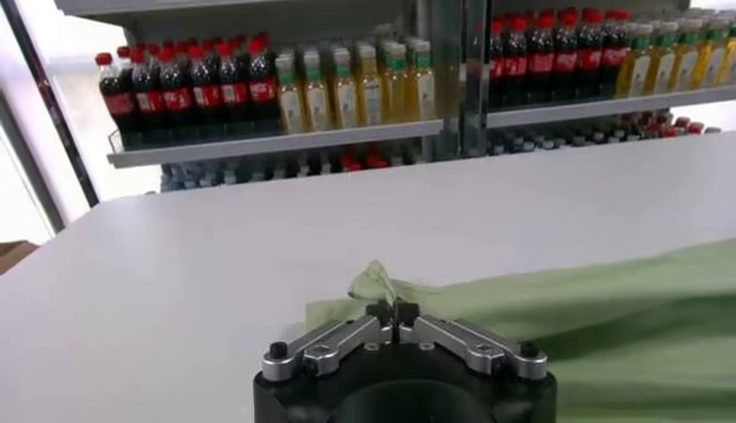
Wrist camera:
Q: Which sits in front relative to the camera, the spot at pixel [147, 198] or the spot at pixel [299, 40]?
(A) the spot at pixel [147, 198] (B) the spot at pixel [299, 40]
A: A
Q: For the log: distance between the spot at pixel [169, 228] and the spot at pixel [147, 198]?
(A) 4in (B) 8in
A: A
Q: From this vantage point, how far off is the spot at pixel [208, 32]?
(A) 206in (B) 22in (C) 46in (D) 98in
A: C
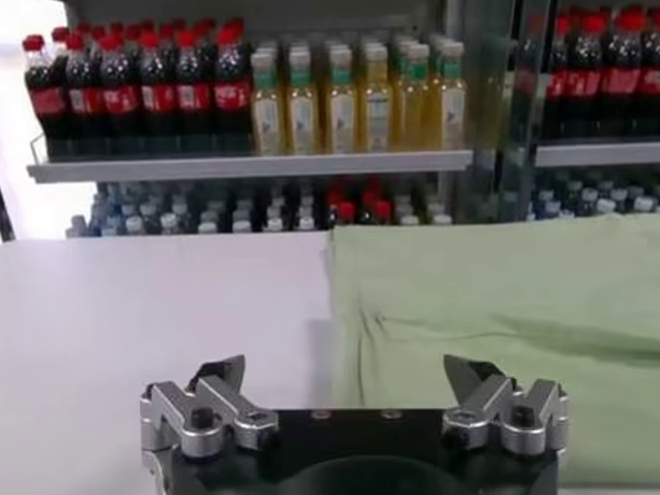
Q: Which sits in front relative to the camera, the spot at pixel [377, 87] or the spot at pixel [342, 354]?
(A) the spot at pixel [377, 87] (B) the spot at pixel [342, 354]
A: B
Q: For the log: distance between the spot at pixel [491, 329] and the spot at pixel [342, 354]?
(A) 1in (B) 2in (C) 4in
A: C
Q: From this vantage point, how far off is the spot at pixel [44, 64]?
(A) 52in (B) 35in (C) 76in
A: B
